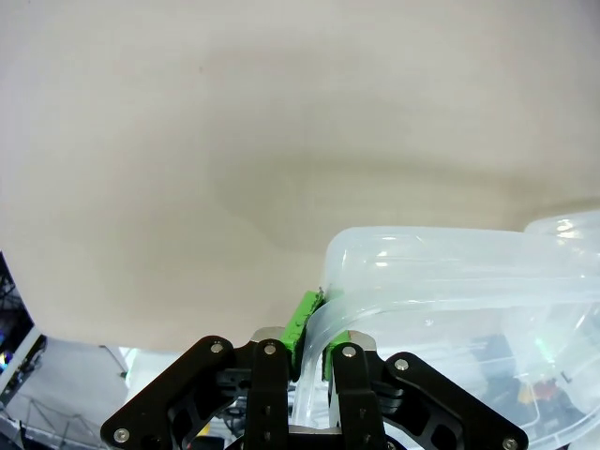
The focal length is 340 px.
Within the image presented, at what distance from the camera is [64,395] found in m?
1.781

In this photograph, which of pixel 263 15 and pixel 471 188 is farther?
pixel 471 188

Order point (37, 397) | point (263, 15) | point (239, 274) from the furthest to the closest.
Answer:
1. point (37, 397)
2. point (239, 274)
3. point (263, 15)

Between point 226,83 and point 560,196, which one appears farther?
point 560,196

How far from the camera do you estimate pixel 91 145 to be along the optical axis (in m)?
0.293

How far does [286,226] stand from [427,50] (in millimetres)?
217

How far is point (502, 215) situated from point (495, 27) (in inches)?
8.03

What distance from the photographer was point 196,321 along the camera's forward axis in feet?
1.282

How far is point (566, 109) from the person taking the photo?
28.1 cm

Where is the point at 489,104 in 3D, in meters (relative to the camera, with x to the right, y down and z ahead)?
(0.188, -0.124, 0.284)

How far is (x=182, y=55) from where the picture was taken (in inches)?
10.30

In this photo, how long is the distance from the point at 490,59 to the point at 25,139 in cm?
49.6

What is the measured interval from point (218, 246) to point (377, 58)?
0.239 meters

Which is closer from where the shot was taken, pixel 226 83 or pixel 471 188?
pixel 226 83

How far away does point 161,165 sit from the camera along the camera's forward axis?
30.6 cm

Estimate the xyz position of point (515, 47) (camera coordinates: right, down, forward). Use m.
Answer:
(0.215, -0.183, 0.256)

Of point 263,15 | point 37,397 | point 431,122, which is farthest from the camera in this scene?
point 37,397

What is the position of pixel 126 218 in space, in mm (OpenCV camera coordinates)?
(-184, -12, 329)

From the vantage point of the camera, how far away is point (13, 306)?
1.418 meters

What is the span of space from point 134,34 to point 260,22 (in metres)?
0.117

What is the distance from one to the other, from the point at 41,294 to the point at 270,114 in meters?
0.399

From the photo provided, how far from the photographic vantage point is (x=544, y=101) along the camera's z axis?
28.0 cm

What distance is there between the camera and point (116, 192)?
316 mm
